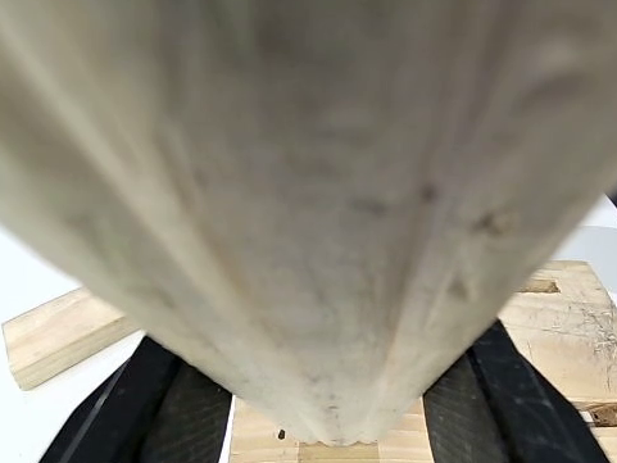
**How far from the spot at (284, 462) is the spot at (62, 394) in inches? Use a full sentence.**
The actual distance between the spot at (62, 394) and the spot at (284, 462) is close to 5.0 in.

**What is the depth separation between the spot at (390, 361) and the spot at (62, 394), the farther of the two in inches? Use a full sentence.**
Subtracting the depth of the spot at (390, 361) from that of the spot at (62, 394) gives 5.8 in.

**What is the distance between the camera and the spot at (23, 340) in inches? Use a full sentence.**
From the lens, the spot at (23, 340) is about 8.4 in away.

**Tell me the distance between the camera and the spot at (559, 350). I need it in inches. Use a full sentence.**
The image puts the spot at (559, 350) at a depth of 8.5 in.

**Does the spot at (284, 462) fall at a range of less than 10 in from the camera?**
yes

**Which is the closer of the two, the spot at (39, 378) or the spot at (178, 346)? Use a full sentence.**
Between the spot at (39, 378) and the spot at (178, 346), the one closer to the camera is the spot at (178, 346).

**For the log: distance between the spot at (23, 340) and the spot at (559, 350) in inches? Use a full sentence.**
Going straight from the spot at (23, 340) to the spot at (559, 350) covers 11.8 in.

